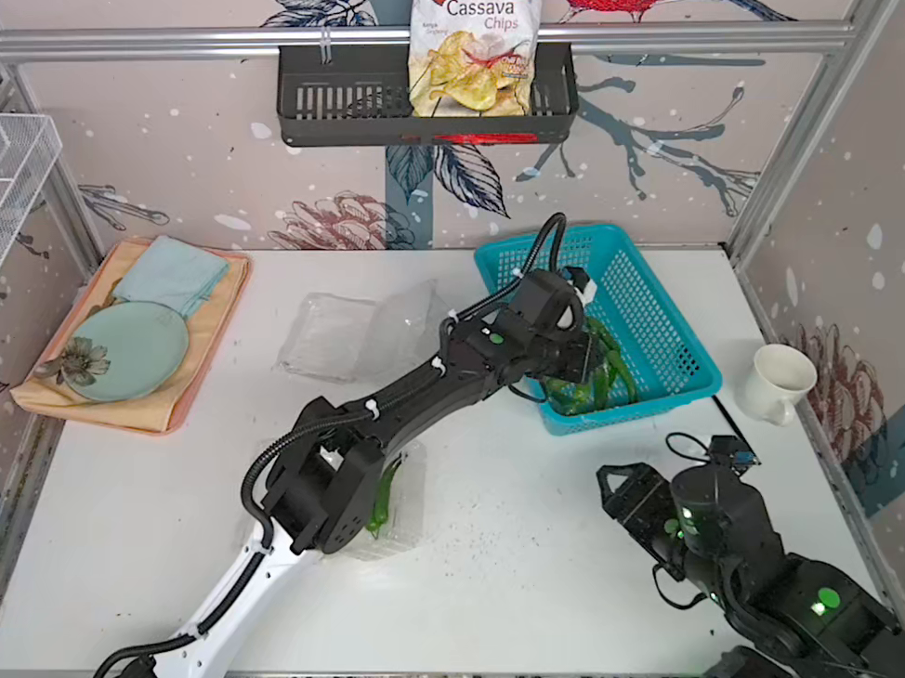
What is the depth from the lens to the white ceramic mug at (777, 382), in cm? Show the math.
Edge pixels: (760, 416), (794, 348)
True span ≈ 11.1 cm
Span in pixels = √((794 - 760)² + (416 - 348)²) = 76 px
Focal length ≈ 680 px
Depth = focal length × true span / span in pixels = 680 × 11.1 / 76 = 99.3 cm
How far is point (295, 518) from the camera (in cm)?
63.5
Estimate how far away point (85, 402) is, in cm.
101.5
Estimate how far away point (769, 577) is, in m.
0.57
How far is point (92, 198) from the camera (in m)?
1.18
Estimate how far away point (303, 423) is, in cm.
63.5
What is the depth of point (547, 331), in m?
0.79
